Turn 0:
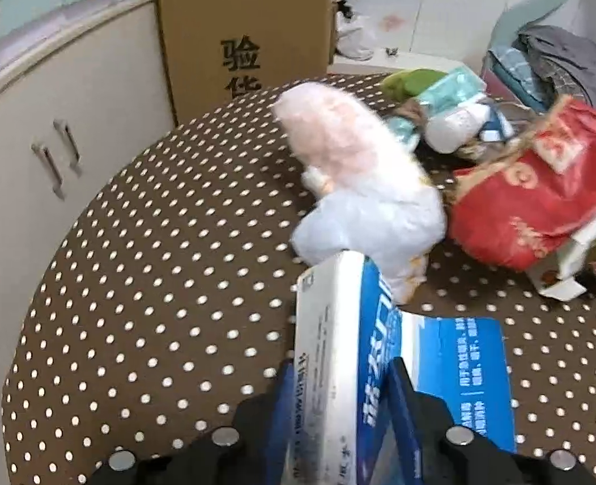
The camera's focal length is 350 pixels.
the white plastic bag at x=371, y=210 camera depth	15.1 cm
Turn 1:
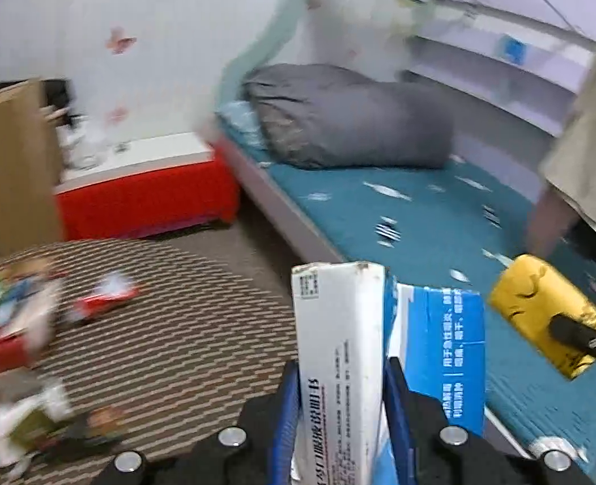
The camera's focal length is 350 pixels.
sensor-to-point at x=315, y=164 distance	127.9 cm
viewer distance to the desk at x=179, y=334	28.7 cm
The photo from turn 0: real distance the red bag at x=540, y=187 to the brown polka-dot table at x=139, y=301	20.0 cm
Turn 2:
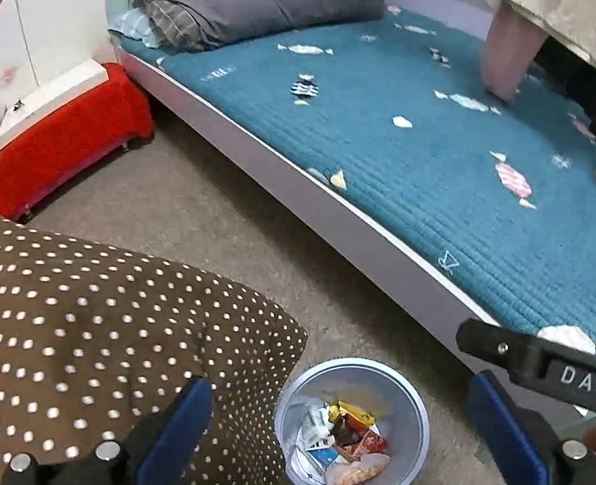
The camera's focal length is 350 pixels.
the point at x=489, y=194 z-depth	55.1 cm
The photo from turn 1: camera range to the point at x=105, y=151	136.8 cm
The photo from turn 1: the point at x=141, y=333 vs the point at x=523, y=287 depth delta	6.8 cm
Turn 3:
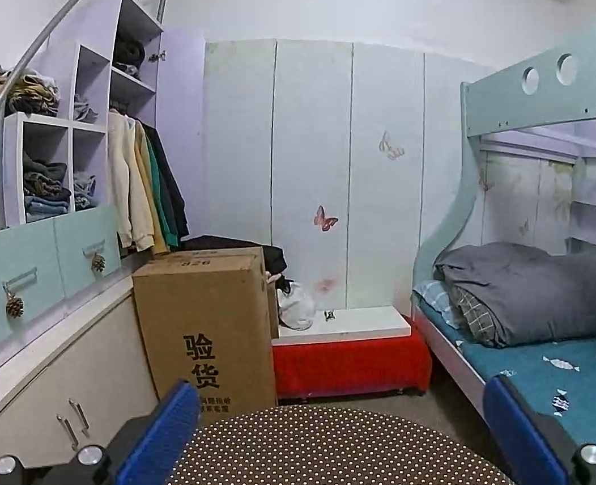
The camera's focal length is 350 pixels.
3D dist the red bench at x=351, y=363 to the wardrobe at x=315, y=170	98.5 cm
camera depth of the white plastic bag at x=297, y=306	166.6 cm
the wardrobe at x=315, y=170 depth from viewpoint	178.9 cm
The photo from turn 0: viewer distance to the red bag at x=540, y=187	13.2 cm
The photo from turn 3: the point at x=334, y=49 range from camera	167.3 cm
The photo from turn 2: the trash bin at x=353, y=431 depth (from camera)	65.2 cm
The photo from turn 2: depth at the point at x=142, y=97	121.3 cm
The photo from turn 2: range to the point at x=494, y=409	8.3 cm
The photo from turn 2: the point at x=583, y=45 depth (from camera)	42.8 cm
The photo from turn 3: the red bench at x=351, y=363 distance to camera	156.7 cm
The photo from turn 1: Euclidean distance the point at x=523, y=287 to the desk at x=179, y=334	28.3 cm
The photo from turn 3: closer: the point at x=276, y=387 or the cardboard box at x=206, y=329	the cardboard box at x=206, y=329
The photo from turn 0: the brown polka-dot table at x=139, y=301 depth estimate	15.8 cm
